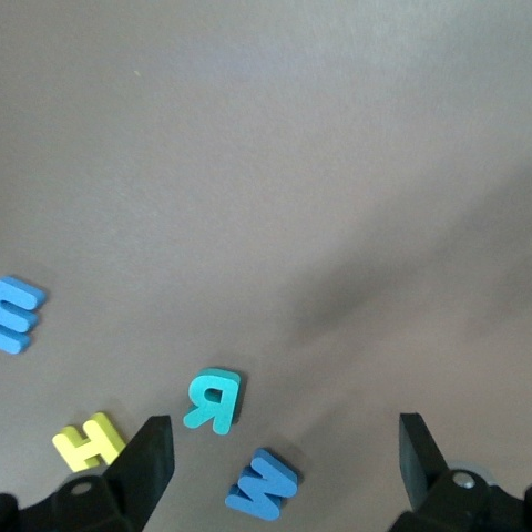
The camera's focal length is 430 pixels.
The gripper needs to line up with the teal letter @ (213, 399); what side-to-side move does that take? 4.3 centimeters to the left
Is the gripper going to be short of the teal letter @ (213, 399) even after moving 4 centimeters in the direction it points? yes
